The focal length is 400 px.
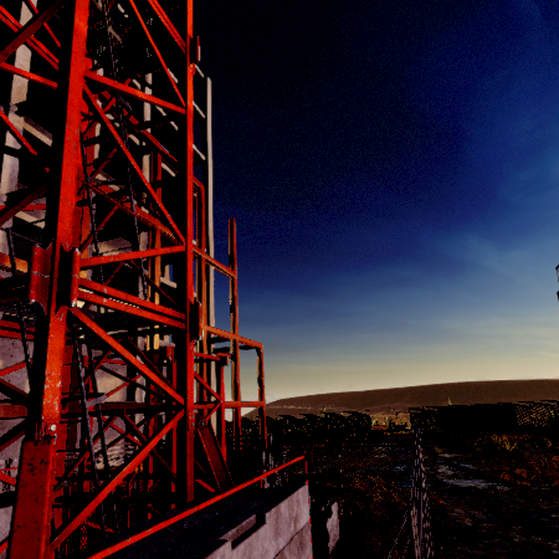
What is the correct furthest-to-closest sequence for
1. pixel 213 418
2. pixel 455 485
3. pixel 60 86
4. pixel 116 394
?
1. pixel 213 418
2. pixel 116 394
3. pixel 455 485
4. pixel 60 86

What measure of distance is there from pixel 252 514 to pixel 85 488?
662cm

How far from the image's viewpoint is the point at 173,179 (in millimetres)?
6893

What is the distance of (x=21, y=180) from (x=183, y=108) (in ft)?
60.2

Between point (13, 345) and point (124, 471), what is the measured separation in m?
18.6

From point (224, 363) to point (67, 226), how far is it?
7.59 m

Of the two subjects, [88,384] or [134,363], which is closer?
[134,363]

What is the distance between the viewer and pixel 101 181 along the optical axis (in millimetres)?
6110

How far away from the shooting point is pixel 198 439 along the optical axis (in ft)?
18.4

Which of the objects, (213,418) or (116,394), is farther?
(213,418)

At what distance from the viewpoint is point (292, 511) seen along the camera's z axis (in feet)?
16.4

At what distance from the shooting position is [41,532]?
2.87 meters

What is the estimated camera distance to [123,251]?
1107 inches

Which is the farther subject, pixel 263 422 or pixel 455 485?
pixel 263 422

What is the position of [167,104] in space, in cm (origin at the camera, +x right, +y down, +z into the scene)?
(-177, -273, 662)

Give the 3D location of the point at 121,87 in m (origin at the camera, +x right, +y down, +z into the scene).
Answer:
(-2.08, -2.50, 5.55)

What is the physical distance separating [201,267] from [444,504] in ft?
51.3

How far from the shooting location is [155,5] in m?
6.85

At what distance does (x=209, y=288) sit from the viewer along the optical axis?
1193 inches

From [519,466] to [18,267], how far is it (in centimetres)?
2149

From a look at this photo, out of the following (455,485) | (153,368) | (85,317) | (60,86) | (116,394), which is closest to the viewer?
(85,317)

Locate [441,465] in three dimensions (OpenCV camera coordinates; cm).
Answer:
(855, 983, 1991)

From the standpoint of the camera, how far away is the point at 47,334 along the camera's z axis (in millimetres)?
3725
